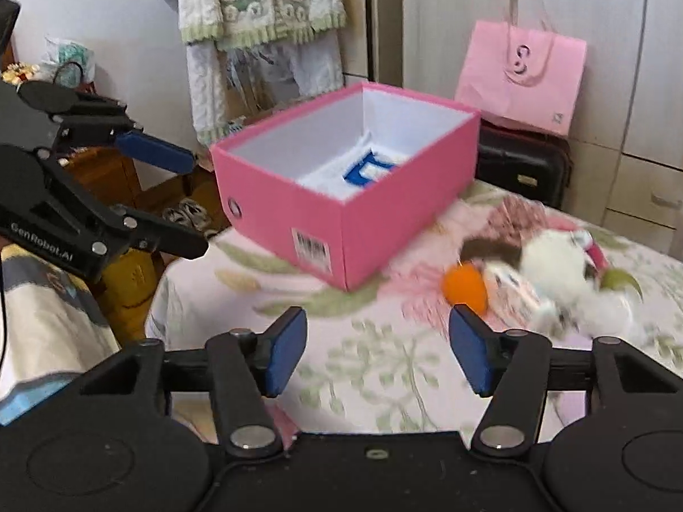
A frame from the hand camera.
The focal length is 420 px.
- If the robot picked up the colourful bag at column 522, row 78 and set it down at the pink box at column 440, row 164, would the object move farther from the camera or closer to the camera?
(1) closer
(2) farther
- 1
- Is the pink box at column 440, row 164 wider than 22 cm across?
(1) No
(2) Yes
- 2
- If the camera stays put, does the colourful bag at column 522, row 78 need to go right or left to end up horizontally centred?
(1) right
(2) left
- 2
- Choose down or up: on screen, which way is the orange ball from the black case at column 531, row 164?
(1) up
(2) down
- 2
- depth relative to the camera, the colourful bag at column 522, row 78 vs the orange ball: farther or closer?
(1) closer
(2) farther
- 2
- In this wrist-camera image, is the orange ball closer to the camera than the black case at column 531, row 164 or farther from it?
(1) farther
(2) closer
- 2
